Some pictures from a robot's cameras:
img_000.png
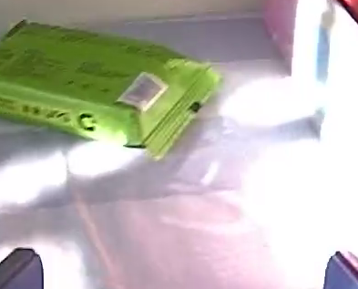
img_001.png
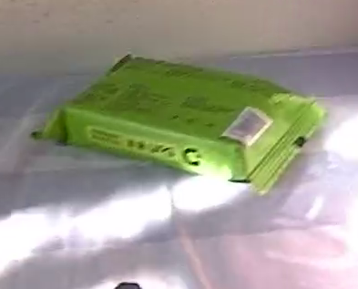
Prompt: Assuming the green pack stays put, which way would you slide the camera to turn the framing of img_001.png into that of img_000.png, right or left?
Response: right

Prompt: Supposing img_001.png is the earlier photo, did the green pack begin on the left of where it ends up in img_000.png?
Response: no

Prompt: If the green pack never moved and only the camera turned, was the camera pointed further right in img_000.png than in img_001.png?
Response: yes

